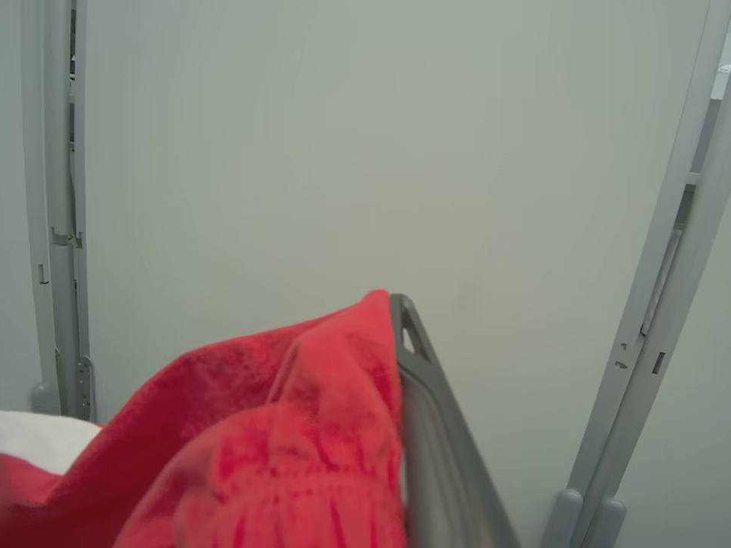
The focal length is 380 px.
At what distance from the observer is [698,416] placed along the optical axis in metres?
0.510

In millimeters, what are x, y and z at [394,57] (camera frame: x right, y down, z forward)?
(41, -304, 541)

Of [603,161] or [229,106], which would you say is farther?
[229,106]

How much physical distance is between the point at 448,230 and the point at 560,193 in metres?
0.162

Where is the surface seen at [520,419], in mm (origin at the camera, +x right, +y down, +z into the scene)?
(256, 240, 586)

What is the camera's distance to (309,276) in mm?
643

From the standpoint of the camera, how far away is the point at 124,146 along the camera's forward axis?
68.3 centimetres

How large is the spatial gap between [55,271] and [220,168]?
15.23 inches

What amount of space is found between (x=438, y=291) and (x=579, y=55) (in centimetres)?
36.5

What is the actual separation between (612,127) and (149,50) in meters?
0.719

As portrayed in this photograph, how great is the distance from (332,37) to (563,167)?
0.376 m

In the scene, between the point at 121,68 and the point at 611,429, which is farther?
the point at 121,68

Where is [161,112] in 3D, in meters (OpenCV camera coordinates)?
(-0.343, -0.273, 0.651)

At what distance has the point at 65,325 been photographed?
2.441 feet

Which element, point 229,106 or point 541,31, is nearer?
point 541,31

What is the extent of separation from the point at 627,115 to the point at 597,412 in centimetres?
43.2

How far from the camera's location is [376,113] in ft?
1.849

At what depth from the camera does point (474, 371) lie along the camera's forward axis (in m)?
0.595

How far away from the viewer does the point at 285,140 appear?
1.989ft

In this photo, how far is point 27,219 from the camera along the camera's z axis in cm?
61.8

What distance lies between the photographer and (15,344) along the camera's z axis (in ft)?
2.029
